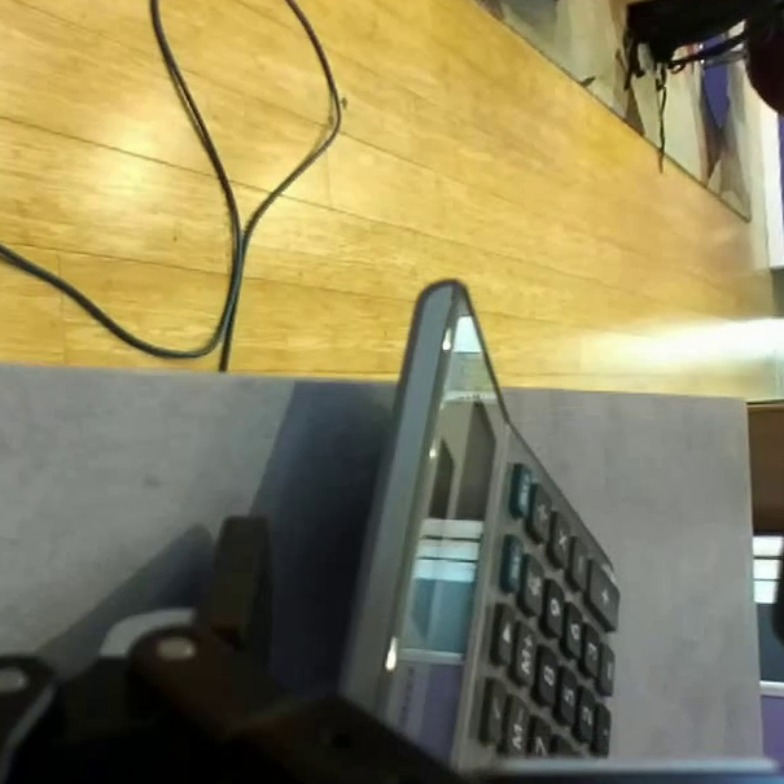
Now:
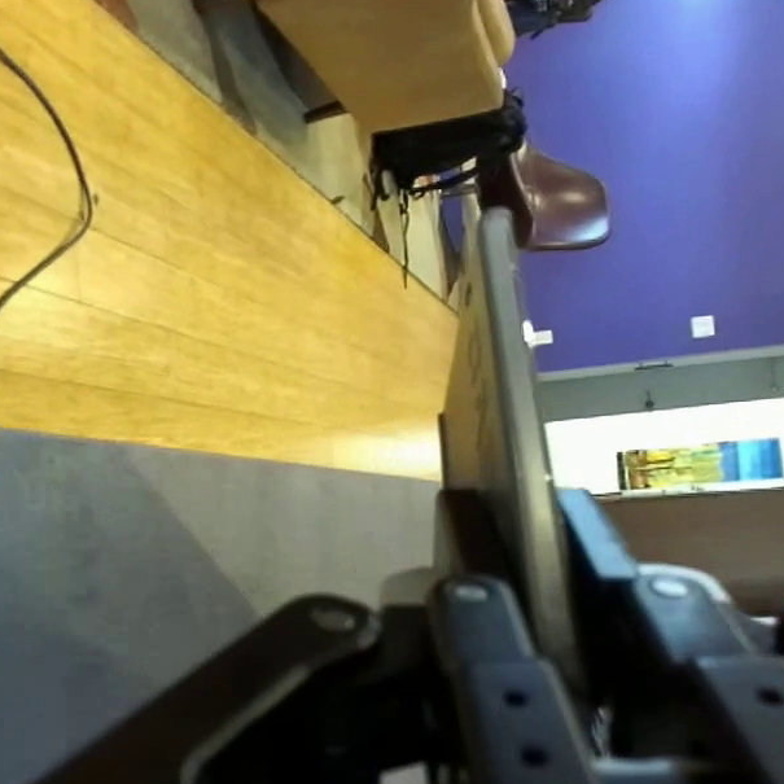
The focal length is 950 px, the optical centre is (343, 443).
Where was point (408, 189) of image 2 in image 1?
[666, 63]
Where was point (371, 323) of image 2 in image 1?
[622, 213]
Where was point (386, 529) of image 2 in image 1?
[668, 449]
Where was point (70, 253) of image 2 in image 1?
[321, 159]
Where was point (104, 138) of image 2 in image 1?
[350, 38]
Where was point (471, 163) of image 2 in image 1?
[739, 28]
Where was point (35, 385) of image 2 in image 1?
[292, 293]
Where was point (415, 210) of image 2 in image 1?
[673, 85]
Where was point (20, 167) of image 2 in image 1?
[272, 77]
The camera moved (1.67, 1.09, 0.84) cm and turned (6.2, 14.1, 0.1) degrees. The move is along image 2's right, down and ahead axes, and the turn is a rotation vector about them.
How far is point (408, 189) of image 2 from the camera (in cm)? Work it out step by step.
Same point in image 1: (666, 63)
Lens distortion: small
With the camera's turn undone = (666, 63) rotated by (-6.2, -14.1, -0.1) degrees = (413, 193)
Shift in x = 413 - 408 = 5 px, too small to triangulate
Depth by eye ≈ 292.4 cm
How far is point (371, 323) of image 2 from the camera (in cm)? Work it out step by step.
Same point in image 1: (622, 213)
Lens distortion: small
With the camera's turn undone = (622, 213) rotated by (-6.2, -14.1, -0.1) degrees = (377, 326)
Shift in x = 377 - 371 = 6 px, too small to triangulate
Depth by eye ≈ 264.2 cm
